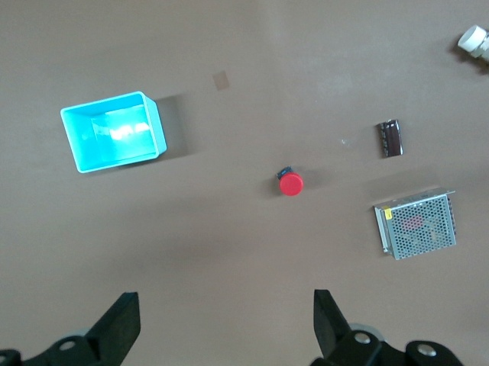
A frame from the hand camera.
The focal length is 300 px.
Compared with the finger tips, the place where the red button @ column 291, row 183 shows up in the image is higher.
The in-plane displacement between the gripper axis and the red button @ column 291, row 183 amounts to 8.2 cm to the right and 3.9 cm up.
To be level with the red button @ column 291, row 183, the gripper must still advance 32.1 cm.
